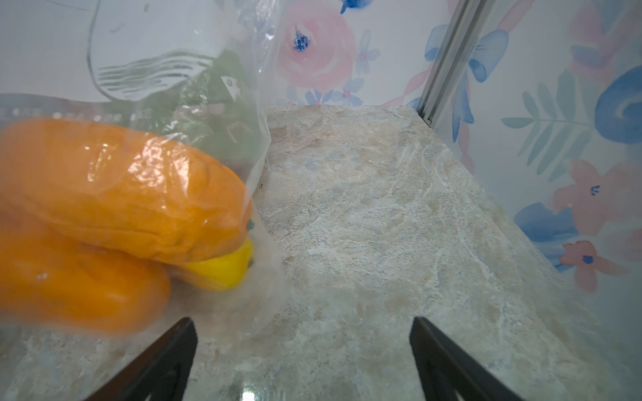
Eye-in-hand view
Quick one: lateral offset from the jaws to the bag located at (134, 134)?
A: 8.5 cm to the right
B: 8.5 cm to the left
B
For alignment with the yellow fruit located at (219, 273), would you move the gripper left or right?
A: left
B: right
A
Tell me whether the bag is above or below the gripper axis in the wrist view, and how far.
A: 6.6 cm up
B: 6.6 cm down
A
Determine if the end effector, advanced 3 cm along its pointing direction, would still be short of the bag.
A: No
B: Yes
B
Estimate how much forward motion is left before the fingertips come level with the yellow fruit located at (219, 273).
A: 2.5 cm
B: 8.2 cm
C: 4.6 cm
C
